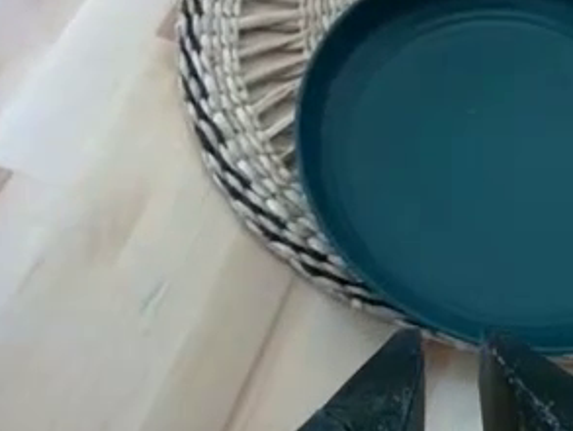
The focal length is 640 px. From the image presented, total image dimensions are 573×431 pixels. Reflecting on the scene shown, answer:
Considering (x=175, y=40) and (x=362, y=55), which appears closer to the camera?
(x=362, y=55)

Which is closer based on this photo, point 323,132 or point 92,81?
point 323,132

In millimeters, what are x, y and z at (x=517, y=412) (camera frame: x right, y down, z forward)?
(30, 25, 77)

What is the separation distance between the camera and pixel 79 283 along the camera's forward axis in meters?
0.292

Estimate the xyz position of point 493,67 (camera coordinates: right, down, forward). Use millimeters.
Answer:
(102, -73, 302)

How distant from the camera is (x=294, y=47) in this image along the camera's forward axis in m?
0.332

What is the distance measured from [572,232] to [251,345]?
148 mm

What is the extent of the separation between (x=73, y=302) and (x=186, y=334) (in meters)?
0.051

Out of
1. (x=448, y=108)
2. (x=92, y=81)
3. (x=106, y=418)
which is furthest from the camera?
(x=92, y=81)

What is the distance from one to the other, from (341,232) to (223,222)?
0.063 m

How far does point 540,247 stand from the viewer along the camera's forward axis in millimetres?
264

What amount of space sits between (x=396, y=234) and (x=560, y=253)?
2.86 inches

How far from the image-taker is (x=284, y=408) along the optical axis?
0.259 m

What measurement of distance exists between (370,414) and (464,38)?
10.72 inches

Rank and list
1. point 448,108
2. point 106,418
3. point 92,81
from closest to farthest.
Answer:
1. point 106,418
2. point 448,108
3. point 92,81

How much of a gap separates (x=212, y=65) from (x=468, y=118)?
13.1cm

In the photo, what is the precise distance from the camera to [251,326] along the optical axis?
275 millimetres

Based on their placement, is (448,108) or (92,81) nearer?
(448,108)

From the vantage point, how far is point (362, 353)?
26.5 cm

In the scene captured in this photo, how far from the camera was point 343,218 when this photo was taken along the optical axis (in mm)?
269

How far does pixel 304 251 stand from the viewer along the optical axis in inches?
11.14

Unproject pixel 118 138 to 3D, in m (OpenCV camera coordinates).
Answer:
(-0.078, -0.036, 0.322)

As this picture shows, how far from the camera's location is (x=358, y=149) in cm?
28.7
